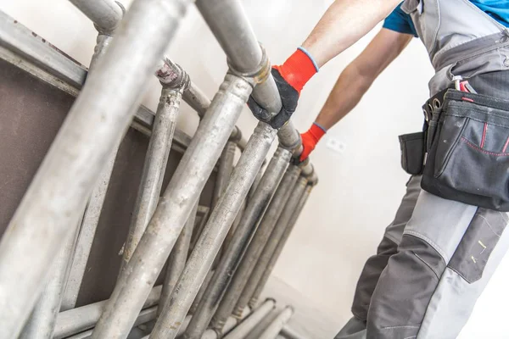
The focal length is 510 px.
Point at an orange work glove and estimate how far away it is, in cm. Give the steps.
Location: (288, 86)
Edge pixels: (265, 121), (308, 52)
Span in pixels = √((308 - 265)² + (121 - 52)²) = 81 px
True span ≈ 15.3 cm
Depth = focal length × true span / span in pixels = 510 × 15.3 / 81 = 96.3 cm
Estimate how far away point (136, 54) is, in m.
0.553
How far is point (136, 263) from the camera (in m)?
0.718
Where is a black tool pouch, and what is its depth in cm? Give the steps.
Location: (412, 152)
Edge pixels: (412, 133), (412, 174)
Span in pixels = 174 - 133 = 41 px
True span ≈ 10.6 cm
Depth = focal length × true span / span in pixels = 510 × 10.6 / 41 = 131.9 cm
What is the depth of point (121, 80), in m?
0.550
